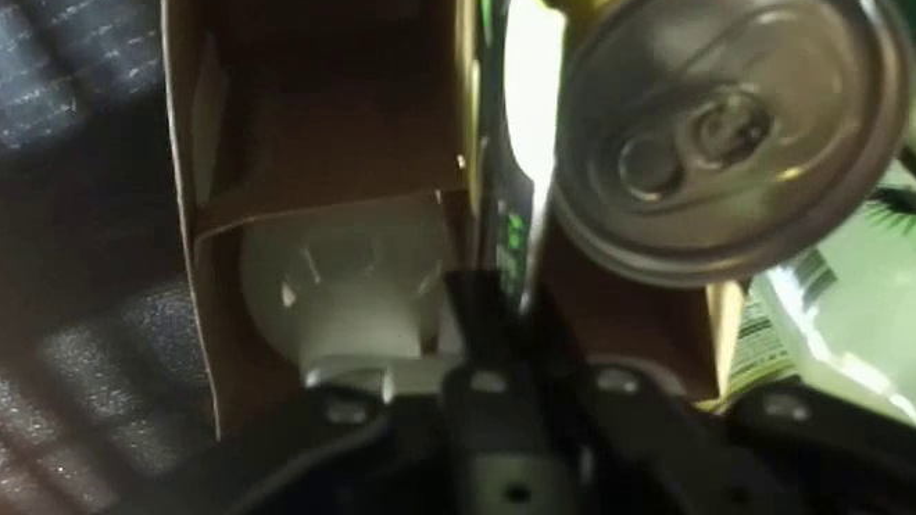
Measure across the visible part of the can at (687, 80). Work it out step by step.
True size ≈ 4.2 cm
Edges: (562, 90), (906, 63)
Size in the image = sqrt((906 - 562)^2 + (90 - 63)^2) = 345 px
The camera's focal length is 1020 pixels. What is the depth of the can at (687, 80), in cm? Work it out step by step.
Distance from the camera = focal length * true size / size in the image = 1020 * 4.2 / 345 = 12.4 cm
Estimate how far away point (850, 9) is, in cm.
12.2
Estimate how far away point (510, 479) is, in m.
0.100
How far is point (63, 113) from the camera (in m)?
0.311
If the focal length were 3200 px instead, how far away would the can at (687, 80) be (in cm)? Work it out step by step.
Distance from the camera = focal length * true size / size in the image = 3200 * 4.2 / 345 = 39.0 cm
